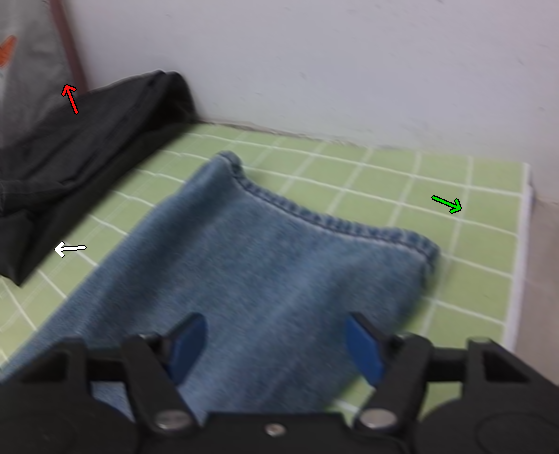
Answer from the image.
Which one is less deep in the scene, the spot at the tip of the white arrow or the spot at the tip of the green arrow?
the spot at the tip of the green arrow
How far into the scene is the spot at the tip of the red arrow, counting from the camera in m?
roughly 0.459 m
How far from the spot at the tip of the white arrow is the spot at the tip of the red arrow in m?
roughly 0.338 m
